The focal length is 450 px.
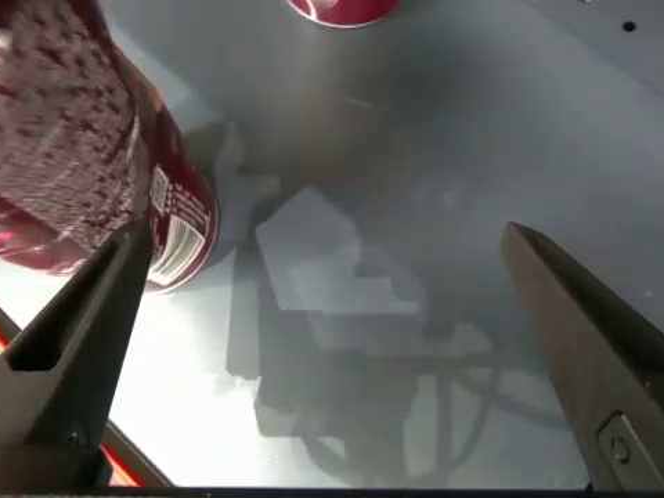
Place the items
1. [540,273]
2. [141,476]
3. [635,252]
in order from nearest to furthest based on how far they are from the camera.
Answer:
[540,273] < [141,476] < [635,252]

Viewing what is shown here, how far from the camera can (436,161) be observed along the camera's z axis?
9.51 inches

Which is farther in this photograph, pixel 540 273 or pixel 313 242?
pixel 313 242

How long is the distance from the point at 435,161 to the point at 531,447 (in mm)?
145

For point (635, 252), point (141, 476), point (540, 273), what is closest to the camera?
point (540, 273)

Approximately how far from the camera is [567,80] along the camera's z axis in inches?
10.36

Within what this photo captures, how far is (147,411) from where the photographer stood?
196 mm

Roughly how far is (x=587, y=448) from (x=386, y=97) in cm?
20.0

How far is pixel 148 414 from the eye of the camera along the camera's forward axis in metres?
0.20

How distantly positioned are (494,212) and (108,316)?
0.656 ft

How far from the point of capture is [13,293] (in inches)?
7.94

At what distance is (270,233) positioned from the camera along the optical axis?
0.730ft

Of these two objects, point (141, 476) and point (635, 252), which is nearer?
point (141, 476)

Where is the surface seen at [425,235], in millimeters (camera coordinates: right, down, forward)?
(46, -7, 231)

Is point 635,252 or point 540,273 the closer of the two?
point 540,273

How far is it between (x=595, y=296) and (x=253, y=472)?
0.524 feet

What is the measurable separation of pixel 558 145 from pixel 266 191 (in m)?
0.16

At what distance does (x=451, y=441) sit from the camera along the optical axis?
0.21m

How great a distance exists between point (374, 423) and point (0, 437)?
16.9 cm

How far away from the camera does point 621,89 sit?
26.2cm

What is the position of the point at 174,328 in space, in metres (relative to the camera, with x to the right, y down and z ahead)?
(-0.074, 0.037, 0.207)

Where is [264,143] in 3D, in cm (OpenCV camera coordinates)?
(-3.6, -5.5, 23.4)

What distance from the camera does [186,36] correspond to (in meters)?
0.25
